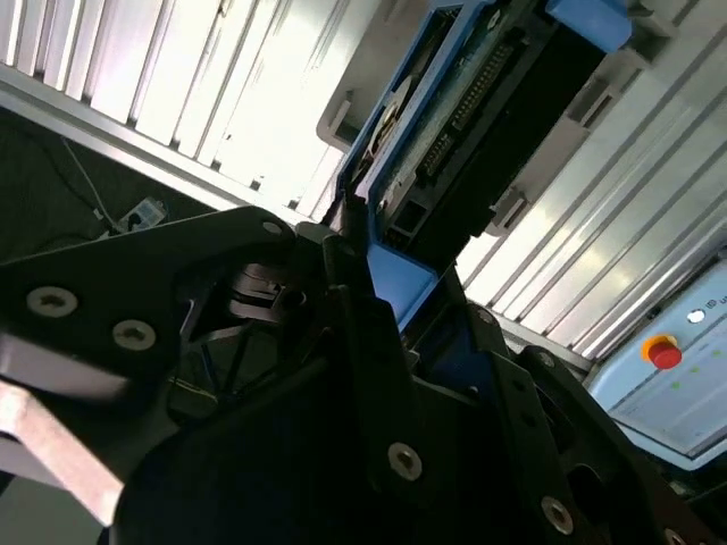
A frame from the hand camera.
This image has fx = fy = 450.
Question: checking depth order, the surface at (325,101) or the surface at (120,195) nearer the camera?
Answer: The surface at (325,101) is closest.

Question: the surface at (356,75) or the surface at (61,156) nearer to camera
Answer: The surface at (356,75), by the look of it.

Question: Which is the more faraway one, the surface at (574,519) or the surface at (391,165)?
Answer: The surface at (391,165) sits farther back.

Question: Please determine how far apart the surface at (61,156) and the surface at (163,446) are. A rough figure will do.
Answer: 147 cm or so.

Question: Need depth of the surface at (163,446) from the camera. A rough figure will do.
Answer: 6 cm.

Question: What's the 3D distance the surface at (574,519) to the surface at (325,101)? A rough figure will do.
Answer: approx 38 cm

